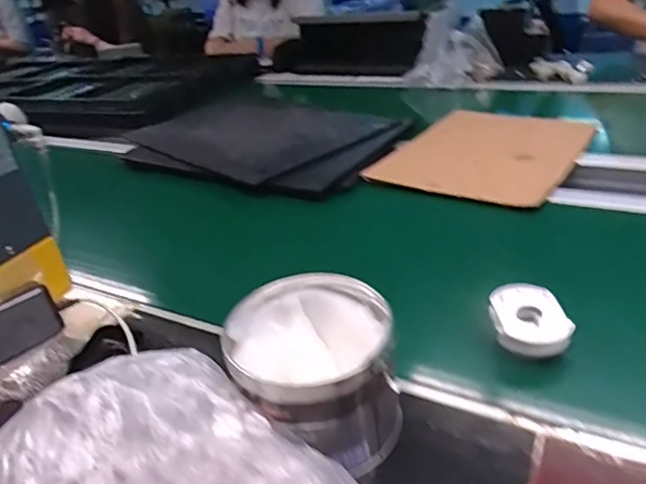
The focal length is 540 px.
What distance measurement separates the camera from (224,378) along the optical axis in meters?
0.395

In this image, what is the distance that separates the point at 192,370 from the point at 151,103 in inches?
38.99

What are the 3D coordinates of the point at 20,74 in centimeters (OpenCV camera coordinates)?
(-111.7, -62.2, 198.3)

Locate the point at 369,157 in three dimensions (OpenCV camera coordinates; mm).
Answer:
(78, -144, 916)

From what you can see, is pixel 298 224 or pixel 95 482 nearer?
pixel 95 482

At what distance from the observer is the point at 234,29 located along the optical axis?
204.9 cm

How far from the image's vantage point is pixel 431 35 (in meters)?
1.370

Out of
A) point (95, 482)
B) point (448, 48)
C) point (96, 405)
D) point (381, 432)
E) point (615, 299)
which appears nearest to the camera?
point (95, 482)

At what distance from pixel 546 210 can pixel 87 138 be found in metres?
1.073

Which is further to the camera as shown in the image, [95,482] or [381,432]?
[381,432]

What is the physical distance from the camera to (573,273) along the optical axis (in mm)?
787

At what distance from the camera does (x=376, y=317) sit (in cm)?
44.5

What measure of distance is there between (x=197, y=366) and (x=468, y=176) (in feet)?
1.824

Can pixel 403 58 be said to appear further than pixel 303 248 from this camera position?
Yes

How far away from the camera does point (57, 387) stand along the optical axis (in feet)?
1.198

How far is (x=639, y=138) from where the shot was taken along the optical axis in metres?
1.640

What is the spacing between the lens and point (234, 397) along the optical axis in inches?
15.23

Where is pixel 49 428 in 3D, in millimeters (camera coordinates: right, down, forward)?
(-167, 114, 331)

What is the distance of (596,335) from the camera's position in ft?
2.632

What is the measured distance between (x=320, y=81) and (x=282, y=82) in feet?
0.525

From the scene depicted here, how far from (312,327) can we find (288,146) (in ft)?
1.838

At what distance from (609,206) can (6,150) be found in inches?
29.07

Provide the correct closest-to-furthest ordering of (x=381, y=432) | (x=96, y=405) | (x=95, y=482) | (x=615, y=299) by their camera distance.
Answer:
(x=95, y=482), (x=96, y=405), (x=381, y=432), (x=615, y=299)
